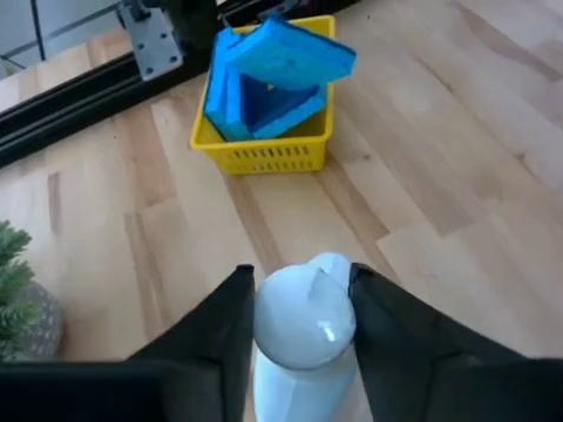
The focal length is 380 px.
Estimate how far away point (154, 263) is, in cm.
33.4
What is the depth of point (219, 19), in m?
0.436
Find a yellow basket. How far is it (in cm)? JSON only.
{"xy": [291, 152], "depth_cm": 31.5}
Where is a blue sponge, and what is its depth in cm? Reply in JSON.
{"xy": [283, 54], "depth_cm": 24.9}
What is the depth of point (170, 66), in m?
0.440
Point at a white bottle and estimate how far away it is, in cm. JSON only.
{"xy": [304, 315], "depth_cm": 9.0}
